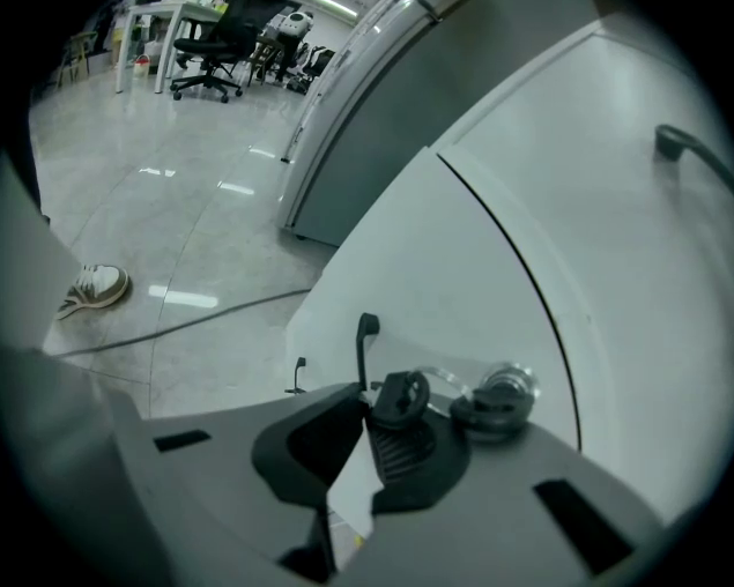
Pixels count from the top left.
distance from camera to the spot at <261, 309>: 414 mm
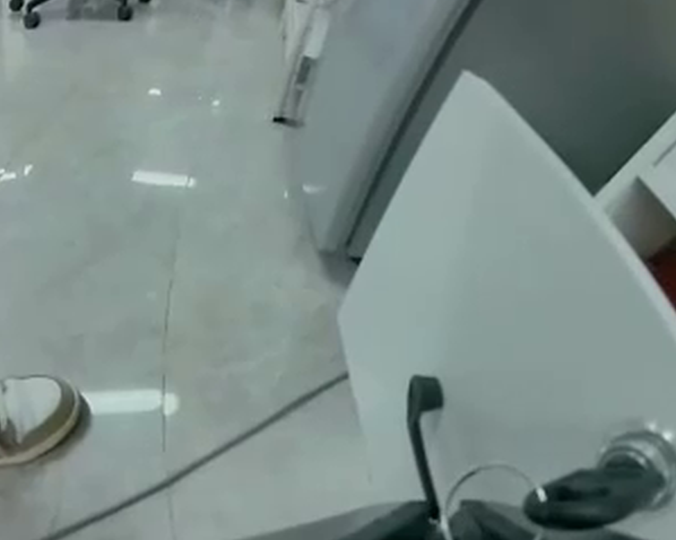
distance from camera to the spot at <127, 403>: 430 mm
